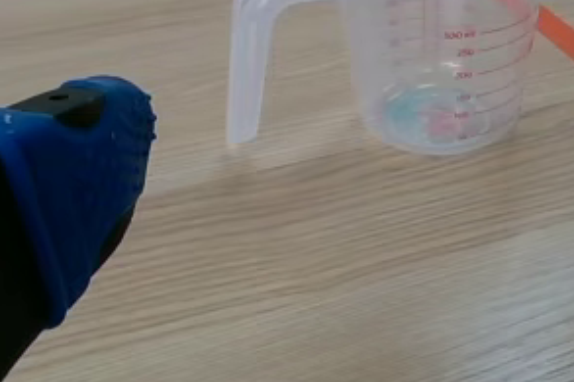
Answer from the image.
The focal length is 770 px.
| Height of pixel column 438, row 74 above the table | 4.6 cm |
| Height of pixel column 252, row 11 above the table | 7.1 cm |
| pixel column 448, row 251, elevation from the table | 0.0 cm |
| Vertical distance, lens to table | 20.0 cm |
